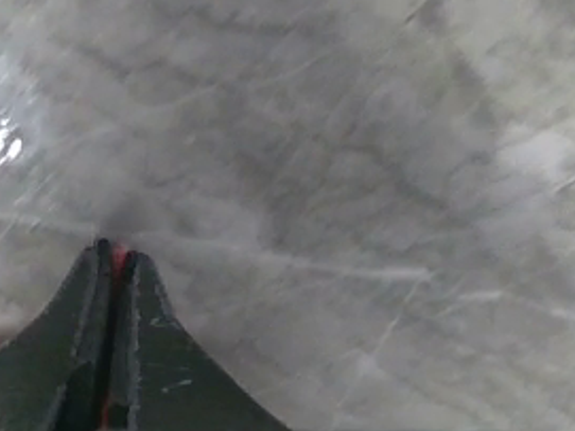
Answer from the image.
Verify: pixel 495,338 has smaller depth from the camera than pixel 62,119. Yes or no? no
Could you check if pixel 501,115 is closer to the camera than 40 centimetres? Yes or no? yes
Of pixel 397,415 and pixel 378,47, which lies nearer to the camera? pixel 378,47
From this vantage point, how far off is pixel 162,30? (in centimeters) 13.4
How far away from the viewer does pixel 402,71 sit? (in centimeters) 14.3
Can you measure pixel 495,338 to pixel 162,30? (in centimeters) 8.7
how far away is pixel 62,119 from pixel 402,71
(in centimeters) 5.8
